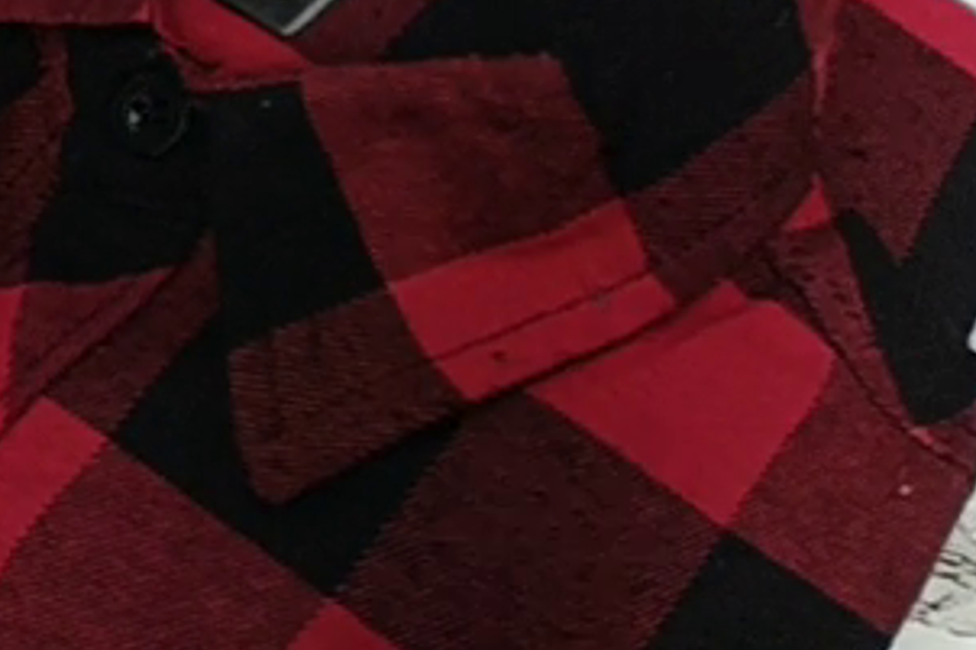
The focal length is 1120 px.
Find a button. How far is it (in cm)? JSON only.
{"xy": [147, 118], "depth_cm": 16.2}
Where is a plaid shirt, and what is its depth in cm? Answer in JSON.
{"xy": [399, 431], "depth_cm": 14.5}
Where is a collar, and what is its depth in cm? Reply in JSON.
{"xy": [441, 231], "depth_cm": 15.3}
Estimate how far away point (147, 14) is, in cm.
16.1
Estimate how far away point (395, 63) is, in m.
0.17
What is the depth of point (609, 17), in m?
0.15
